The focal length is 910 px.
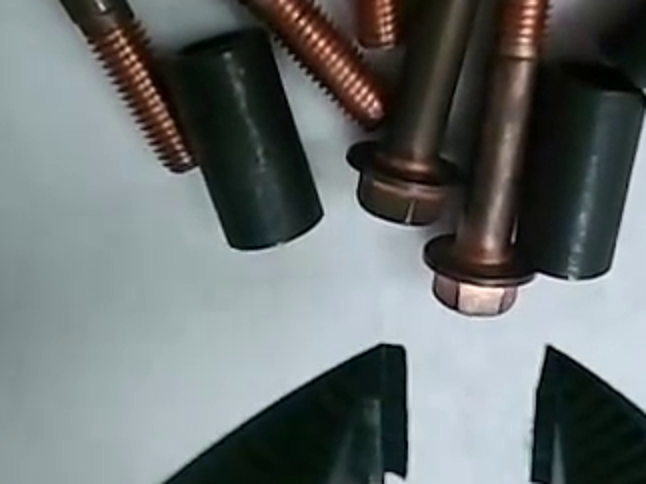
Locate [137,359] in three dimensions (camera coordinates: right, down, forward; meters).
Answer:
(-0.038, 0.024, 0.195)

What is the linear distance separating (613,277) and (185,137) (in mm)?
84

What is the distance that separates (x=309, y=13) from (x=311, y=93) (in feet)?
0.057

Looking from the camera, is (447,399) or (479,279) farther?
(447,399)

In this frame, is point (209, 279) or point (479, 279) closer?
point (479, 279)

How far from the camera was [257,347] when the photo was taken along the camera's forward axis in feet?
0.622

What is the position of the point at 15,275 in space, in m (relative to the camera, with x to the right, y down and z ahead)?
(-0.060, 0.007, 0.189)

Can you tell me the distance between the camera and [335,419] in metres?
0.115

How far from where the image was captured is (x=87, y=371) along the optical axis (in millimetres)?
198

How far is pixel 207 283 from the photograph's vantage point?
18.4 cm

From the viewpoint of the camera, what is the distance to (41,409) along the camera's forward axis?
0.673 ft

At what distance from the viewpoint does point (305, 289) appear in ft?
0.595

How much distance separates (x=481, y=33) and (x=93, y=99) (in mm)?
70

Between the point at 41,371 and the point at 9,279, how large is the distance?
22 millimetres

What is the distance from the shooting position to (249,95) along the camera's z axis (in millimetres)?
149

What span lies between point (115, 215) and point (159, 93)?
0.103 ft

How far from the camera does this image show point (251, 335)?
18.8 centimetres

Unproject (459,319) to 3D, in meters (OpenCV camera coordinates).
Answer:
(0.027, 0.015, 0.180)

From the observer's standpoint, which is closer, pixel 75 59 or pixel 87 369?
pixel 75 59

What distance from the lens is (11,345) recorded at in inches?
7.79

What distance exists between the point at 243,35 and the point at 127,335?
0.073 meters
